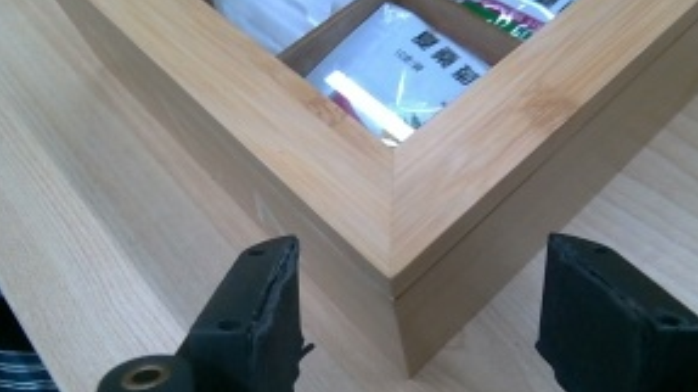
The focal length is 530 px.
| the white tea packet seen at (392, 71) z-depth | 16.0cm. |
